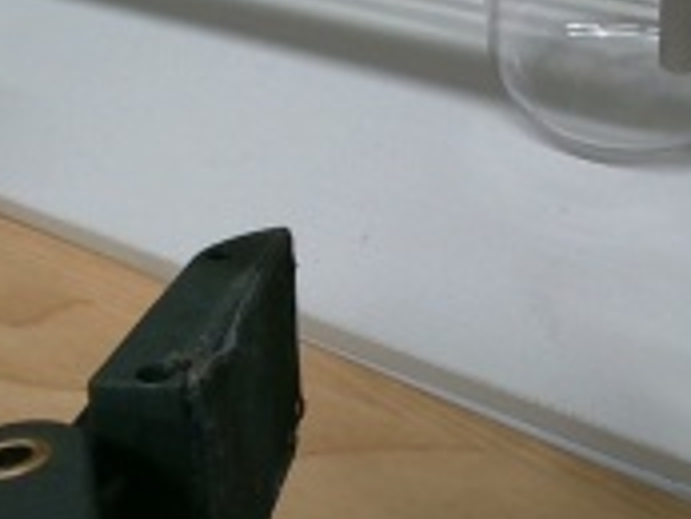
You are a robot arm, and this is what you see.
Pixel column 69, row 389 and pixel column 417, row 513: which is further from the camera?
Pixel column 69, row 389.
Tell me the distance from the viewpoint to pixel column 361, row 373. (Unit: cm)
20 cm.
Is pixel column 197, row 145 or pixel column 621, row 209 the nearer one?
Pixel column 621, row 209.
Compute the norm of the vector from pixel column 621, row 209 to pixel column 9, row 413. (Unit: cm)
15 cm.
